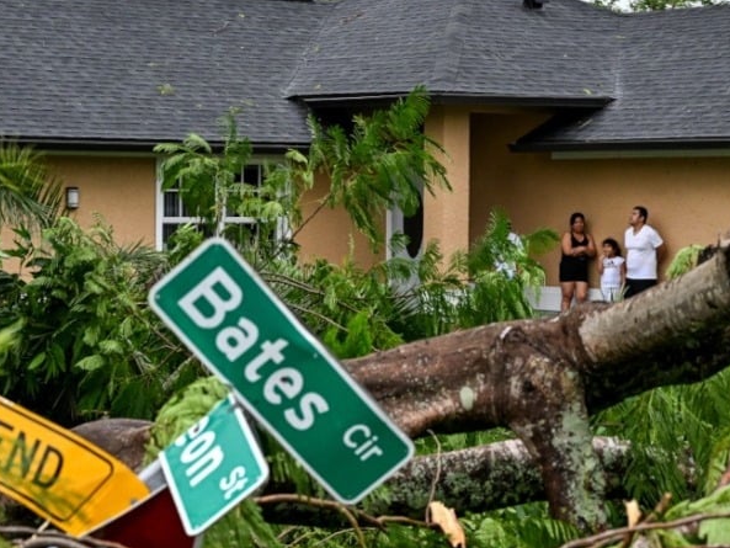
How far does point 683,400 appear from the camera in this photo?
5.06 m

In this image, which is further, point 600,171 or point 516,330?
point 600,171

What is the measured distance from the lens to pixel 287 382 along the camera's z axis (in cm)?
230

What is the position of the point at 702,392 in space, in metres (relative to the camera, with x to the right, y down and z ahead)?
(1.06, 0.37, 5.11)

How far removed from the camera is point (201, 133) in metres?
20.0

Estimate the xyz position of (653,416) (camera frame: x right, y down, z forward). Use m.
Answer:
(0.85, 0.42, 4.80)

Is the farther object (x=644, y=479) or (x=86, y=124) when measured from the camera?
(x=86, y=124)

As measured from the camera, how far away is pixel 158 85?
21164 mm

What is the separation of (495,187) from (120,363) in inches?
587

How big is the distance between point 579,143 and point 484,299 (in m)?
13.3

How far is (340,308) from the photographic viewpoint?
743cm

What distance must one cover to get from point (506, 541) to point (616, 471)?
716 millimetres

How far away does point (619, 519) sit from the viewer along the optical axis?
182 inches

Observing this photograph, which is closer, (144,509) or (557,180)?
(144,509)

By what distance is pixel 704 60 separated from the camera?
21.5m

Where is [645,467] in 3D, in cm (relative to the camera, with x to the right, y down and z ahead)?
(77, 53, 444)

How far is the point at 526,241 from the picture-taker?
872 centimetres

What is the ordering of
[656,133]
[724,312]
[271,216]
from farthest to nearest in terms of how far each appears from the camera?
[656,133], [271,216], [724,312]

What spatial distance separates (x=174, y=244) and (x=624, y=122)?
12.7m

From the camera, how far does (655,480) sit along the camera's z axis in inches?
175

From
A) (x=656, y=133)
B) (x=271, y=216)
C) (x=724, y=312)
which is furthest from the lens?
(x=656, y=133)

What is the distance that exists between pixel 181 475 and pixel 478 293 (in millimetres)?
4834

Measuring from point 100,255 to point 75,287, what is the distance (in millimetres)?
221
